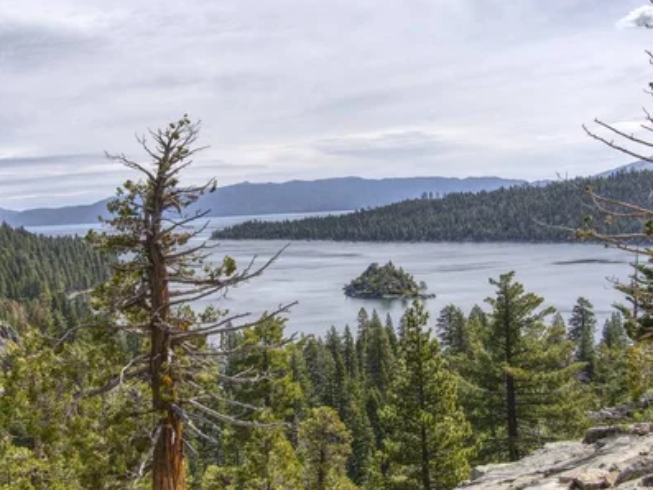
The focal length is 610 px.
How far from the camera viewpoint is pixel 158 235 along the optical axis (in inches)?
390

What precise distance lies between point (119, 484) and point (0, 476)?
449 cm

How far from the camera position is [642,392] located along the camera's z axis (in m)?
14.2

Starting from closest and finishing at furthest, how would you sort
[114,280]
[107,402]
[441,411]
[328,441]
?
[114,280] → [107,402] → [441,411] → [328,441]

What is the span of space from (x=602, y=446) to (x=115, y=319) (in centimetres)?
867

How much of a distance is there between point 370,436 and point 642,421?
45.0 meters

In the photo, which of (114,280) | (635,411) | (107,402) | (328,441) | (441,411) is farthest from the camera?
(328,441)

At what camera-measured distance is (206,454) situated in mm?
56094

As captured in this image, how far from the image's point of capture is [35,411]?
656 inches

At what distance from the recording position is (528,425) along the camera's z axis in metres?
22.8

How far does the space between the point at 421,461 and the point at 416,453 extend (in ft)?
0.97

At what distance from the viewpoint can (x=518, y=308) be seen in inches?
860

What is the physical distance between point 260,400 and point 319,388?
162 feet

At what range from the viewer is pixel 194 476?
51340 millimetres

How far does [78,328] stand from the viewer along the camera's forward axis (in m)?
9.36

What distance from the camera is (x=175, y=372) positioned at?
398 inches

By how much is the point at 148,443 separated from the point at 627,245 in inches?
374

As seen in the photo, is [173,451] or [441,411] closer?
[173,451]

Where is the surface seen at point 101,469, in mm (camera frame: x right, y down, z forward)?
(-4808, 4785, 12994)

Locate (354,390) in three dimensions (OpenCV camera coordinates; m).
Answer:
(2.77, 14.77, 62.89)

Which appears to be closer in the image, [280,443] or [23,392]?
[23,392]

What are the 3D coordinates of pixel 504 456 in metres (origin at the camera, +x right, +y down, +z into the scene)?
(6.41, 7.66, 22.80)

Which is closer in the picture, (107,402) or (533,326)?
(107,402)
